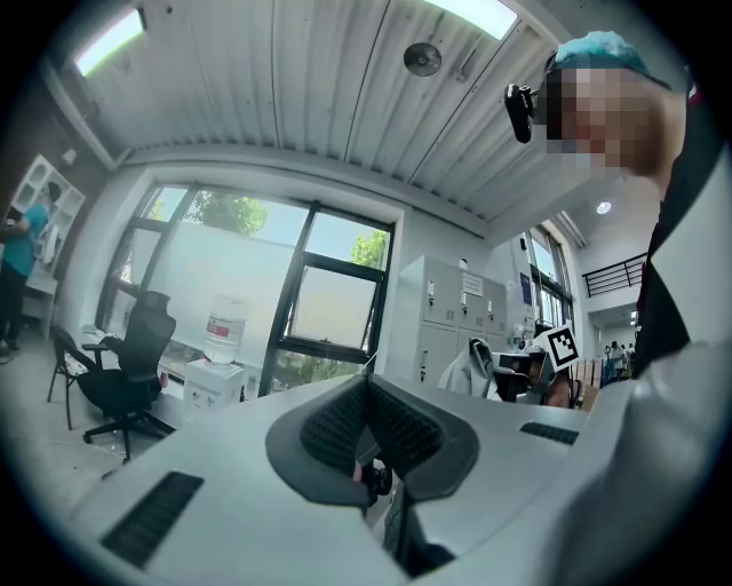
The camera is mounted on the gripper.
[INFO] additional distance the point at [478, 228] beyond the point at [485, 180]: 54 cm
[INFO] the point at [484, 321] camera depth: 127 cm
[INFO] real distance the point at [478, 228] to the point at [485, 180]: 70 cm
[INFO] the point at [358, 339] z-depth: 194 cm
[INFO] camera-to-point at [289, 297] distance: 164 cm
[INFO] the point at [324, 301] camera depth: 189 cm
